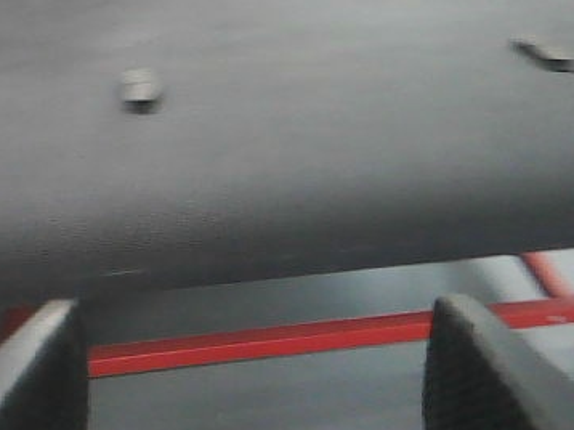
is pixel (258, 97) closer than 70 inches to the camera Yes
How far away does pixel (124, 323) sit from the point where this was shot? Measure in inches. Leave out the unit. 65.9
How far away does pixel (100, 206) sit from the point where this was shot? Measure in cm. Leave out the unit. 69.7
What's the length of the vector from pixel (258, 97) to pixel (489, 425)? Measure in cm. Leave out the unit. 82.8
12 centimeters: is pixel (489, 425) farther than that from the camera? No
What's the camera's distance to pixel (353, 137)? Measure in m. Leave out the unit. 0.728
